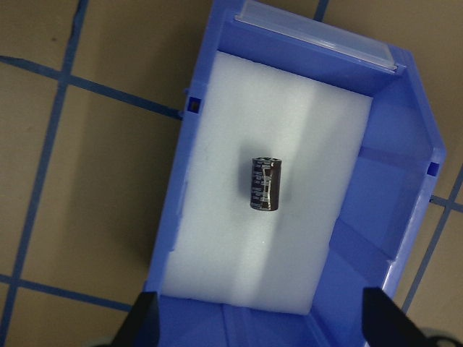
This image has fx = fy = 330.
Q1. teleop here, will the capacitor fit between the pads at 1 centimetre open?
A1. No.

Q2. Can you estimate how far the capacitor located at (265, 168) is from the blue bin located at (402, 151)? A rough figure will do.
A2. 13 centimetres.

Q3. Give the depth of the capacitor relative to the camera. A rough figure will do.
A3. 34 centimetres.

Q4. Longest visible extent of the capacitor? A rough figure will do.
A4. 5 centimetres.

